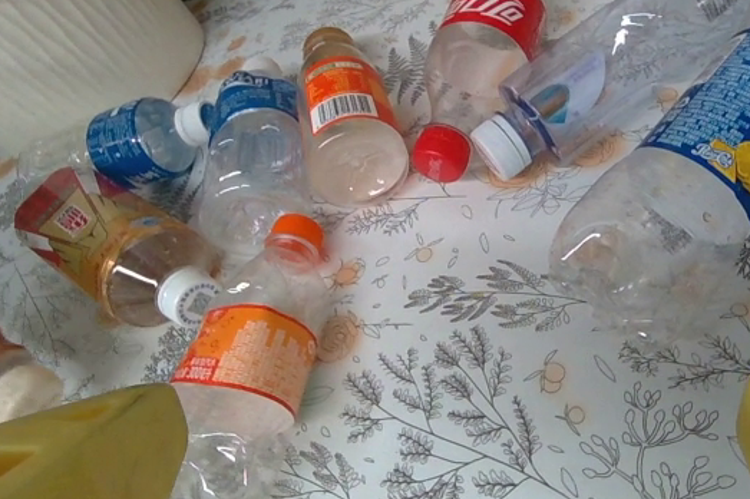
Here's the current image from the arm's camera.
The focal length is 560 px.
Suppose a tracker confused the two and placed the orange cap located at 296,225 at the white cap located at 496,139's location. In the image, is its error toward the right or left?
right

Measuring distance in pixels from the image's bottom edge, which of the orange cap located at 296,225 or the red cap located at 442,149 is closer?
the orange cap

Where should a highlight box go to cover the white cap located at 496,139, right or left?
right

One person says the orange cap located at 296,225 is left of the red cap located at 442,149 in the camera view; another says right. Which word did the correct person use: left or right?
left

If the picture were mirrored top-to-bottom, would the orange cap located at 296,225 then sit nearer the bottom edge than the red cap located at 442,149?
no

